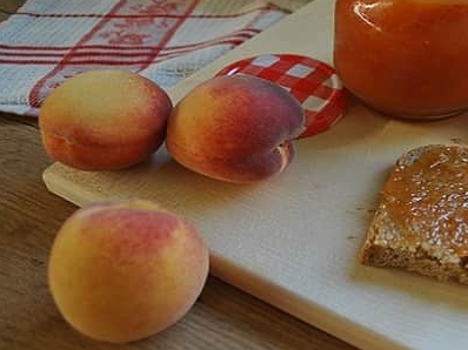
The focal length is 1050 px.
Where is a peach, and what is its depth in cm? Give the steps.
Location: (126, 269)
Edge pixels: (49, 282), (208, 256)
Size in pixels = √((208 - 49)² + (282 - 256)²) = 161 px
Real size ≈ 5.5 cm
Depth = focal length · real size / size in pixels = 1050 · 5.5 / 161 = 35.9 cm
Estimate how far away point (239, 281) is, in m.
0.399
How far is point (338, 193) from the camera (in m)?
0.436
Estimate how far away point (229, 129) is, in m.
0.409
